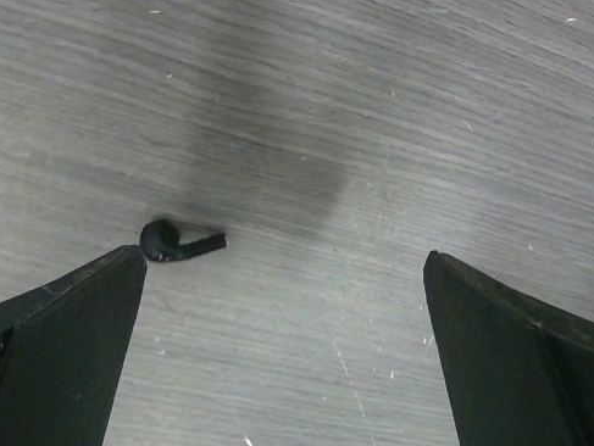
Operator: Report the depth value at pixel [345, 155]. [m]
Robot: 0.188 m
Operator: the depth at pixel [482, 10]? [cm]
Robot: 17.9 cm
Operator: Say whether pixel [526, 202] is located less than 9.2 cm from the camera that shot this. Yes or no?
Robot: no
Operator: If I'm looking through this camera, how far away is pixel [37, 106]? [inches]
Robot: 6.5 in
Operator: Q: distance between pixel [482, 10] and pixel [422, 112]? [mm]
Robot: 44 mm
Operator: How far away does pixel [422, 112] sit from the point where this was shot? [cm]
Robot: 18.8 cm
